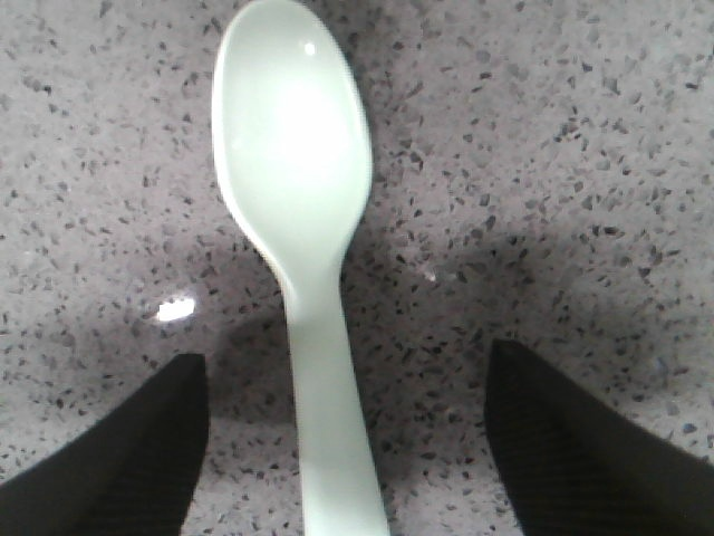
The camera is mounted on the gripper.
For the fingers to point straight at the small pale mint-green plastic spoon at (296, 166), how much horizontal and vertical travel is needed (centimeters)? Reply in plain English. To face the small pale mint-green plastic spoon at (296, 166) head-on, the hand should translate 1.0 centimetres left and 4.5 centimetres up.
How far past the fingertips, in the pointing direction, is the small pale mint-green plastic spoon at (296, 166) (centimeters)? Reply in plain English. Projected onto the approach axis, the distance from the fingertips to the small pale mint-green plastic spoon at (296, 166) comes to 1.1 centimetres.
